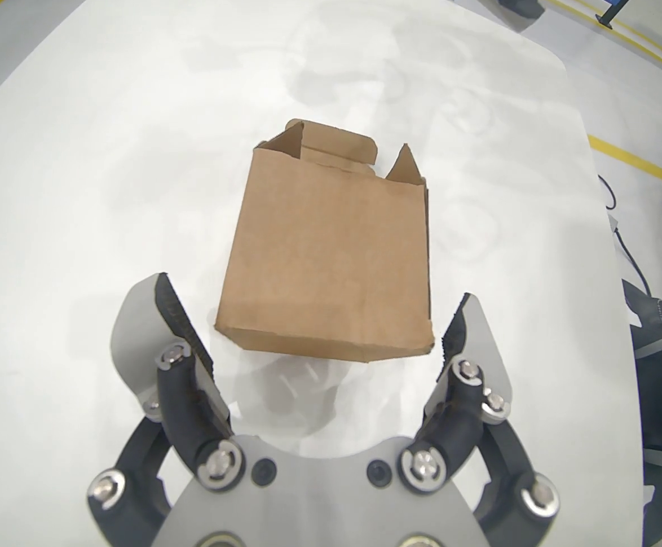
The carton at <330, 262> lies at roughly 103 millimeters from the camera.
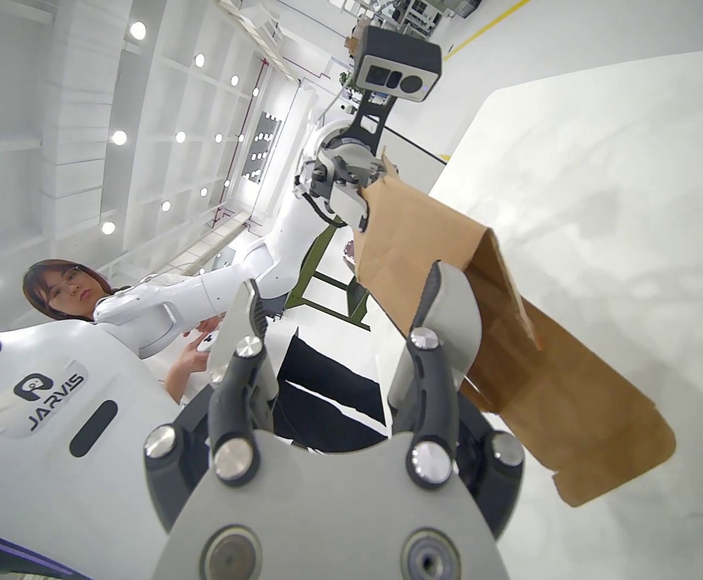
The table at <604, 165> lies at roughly 252 millimeters from the camera.
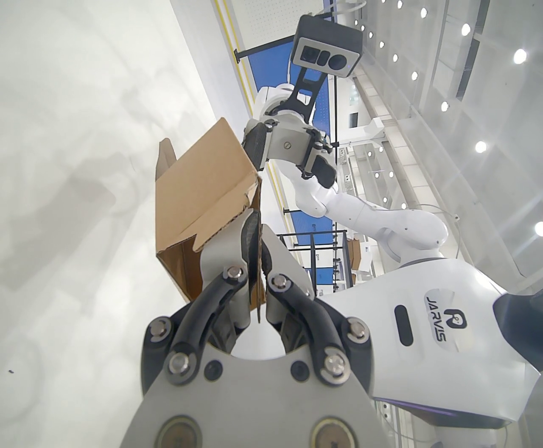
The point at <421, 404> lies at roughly 300 millimeters from the camera.
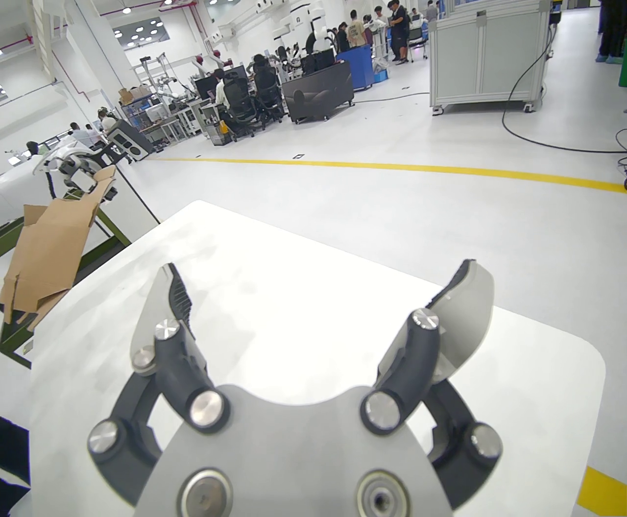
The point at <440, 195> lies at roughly 1444 millimeters from the camera.
